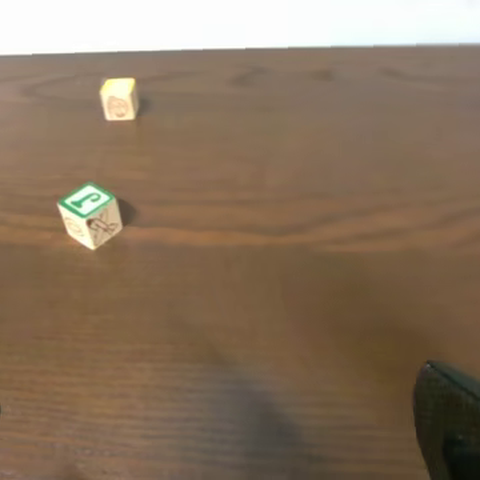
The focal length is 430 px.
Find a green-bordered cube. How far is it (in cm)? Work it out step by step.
Location: (88, 207)
Endpoints: (75, 190), (107, 239)
Size in pixels = sqrt((107 - 75)^2 + (239 - 190)^2) = 59 px
Physical size ≈ 4.1 cm
Depth = focal length * physical size / size in pixels = 430 * 4.1 / 59 = 29.9 cm
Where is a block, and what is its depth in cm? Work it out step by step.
Location: (118, 92)
Endpoints: (117, 79), (121, 119)
Size in pixels = sqrt((121 - 117)^2 + (119 - 79)^2) = 40 px
Physical size ≈ 3.7 cm
Depth = focal length * physical size / size in pixels = 430 * 3.7 / 40 = 39.8 cm
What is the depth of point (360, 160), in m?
0.36
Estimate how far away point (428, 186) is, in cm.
33.4
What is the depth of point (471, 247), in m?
0.29
